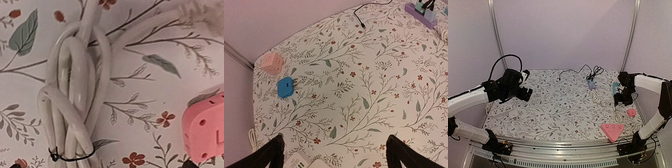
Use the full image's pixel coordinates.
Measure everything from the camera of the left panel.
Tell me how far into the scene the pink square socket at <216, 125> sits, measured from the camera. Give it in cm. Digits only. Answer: 17
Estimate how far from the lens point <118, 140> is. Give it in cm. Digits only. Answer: 18
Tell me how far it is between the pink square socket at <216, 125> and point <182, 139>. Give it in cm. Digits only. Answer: 3
